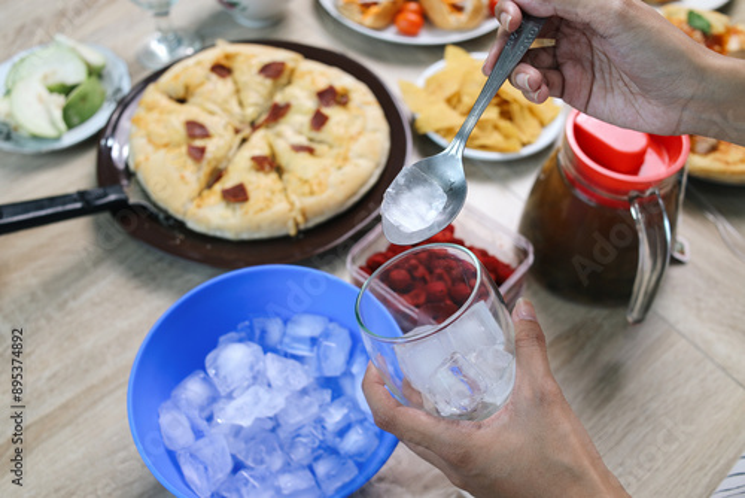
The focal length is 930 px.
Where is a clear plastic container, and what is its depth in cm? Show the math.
Pixel: (471, 236)
Edges: (352, 248), (532, 249)
Apparent span = √((532 - 352)² + (249 - 248)²) = 180 px
Real span ≈ 16.4 cm
Distance from the camera = focal length · real span / apparent span = 930 · 16.4 / 180 = 84.7 cm
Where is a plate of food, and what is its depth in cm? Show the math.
Pixel: (255, 154)
Edges: (97, 172), (407, 133)
Apparent span = √((407 - 97)² + (172 - 133)²) = 312 px
Real span ≈ 31.9 cm
Distance from the camera = focal length · real span / apparent span = 930 · 31.9 / 312 = 95.1 cm
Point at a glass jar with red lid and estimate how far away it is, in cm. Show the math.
Pixel: (607, 212)
Edges: (589, 300), (623, 128)
Apparent span = √((623 - 589)² + (300 - 128)²) = 175 px
Real span ≈ 14.6 cm
Distance from the camera = focal length · real span / apparent span = 930 · 14.6 / 175 = 77.6 cm
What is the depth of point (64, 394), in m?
0.820
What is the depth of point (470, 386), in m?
0.624
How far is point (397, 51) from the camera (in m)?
1.135
